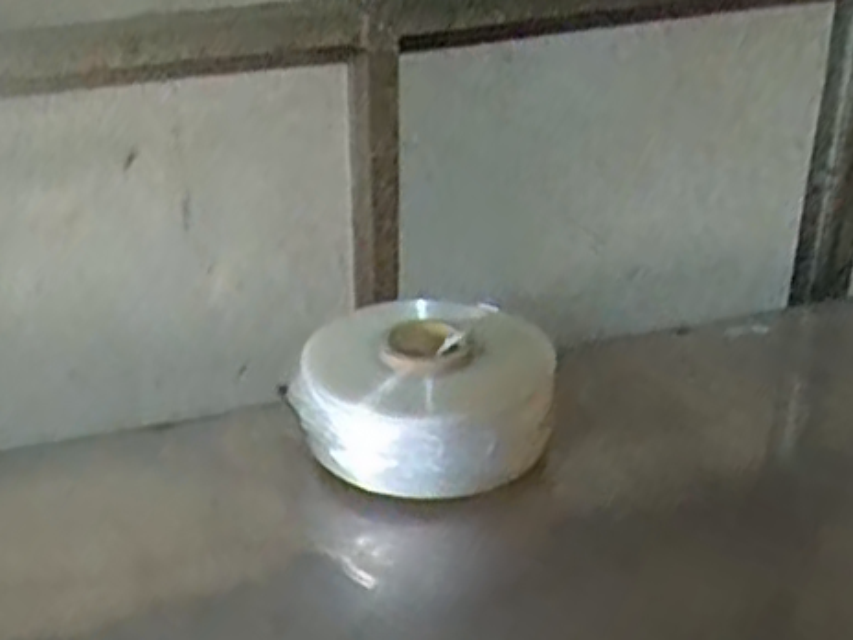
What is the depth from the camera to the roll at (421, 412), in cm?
115.2
